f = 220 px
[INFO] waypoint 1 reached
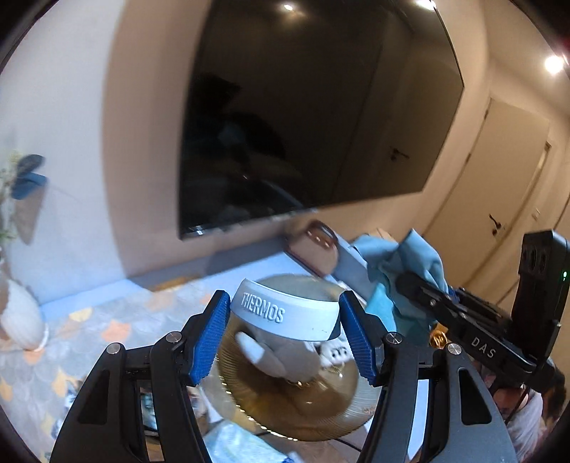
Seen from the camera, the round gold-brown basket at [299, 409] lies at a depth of 10 inches.
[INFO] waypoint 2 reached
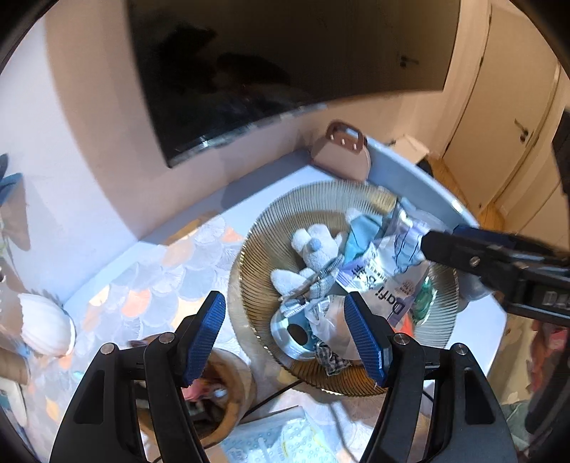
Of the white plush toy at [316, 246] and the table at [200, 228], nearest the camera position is the white plush toy.
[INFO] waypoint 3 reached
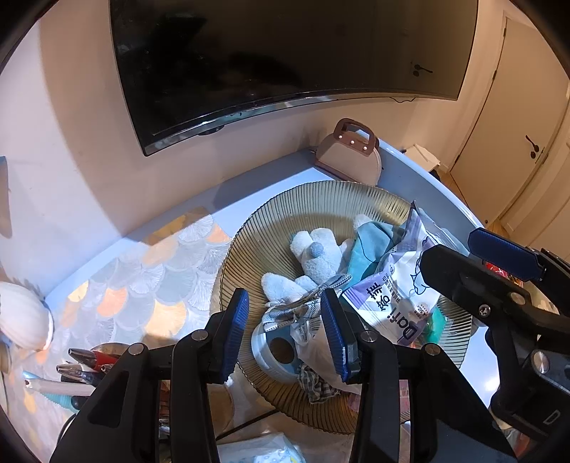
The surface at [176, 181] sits 11 inches from the camera.
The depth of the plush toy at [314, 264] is 9 inches.
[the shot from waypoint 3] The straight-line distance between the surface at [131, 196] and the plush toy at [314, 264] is 10 inches.
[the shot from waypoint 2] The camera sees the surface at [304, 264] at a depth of 12 inches.
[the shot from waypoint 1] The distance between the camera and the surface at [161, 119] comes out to 9 inches.
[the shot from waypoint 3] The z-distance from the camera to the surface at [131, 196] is 10 inches.
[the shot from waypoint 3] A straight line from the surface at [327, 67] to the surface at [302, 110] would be 7 inches long.
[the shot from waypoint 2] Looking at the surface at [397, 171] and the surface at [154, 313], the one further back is the surface at [397, 171].
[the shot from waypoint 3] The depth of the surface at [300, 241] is 10 inches.
